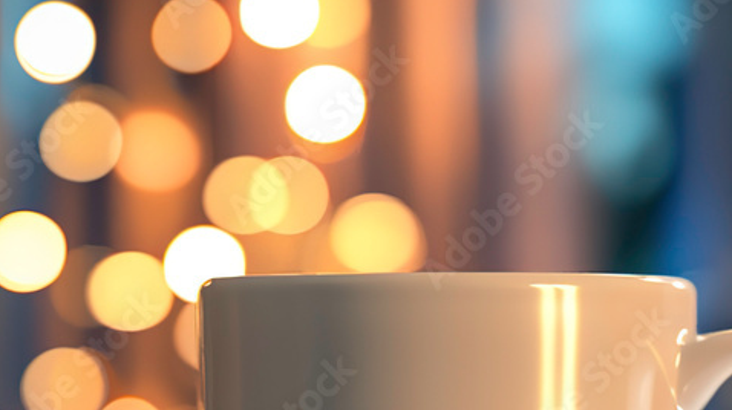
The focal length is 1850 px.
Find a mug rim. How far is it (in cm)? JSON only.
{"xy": [447, 274], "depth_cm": 30.1}
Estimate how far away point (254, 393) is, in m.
0.312
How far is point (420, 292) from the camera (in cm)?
29.7
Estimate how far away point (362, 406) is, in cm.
30.0
